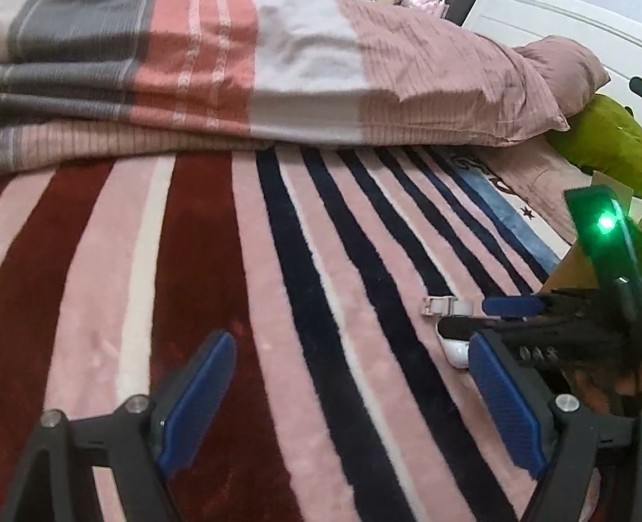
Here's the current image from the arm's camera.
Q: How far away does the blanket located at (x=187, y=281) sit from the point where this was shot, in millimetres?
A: about 257 mm
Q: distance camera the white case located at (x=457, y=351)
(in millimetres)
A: about 257 mm
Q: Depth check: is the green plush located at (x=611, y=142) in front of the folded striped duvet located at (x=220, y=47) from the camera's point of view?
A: no
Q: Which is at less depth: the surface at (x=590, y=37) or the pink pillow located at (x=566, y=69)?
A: the pink pillow located at (x=566, y=69)
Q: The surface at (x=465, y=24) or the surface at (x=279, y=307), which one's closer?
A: the surface at (x=279, y=307)
